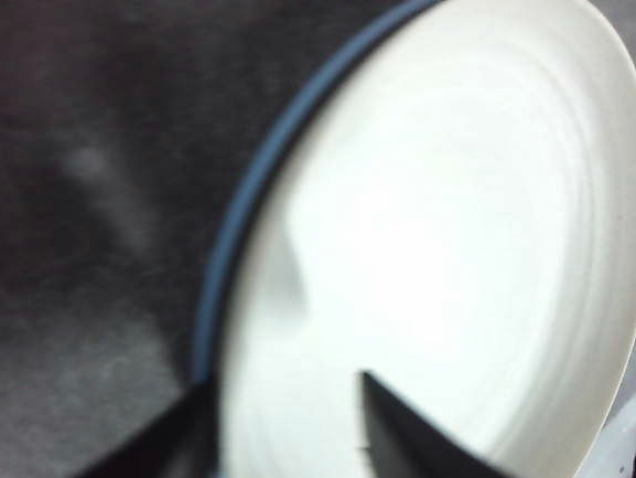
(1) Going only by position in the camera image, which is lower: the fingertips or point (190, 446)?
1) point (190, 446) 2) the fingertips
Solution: 1
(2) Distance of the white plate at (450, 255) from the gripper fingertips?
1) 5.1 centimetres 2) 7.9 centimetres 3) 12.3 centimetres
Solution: 2
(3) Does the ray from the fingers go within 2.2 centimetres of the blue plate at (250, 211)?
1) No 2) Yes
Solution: 1
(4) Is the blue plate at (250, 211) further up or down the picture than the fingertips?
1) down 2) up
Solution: 2
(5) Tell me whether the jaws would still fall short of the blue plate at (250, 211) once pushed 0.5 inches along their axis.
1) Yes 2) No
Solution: 1
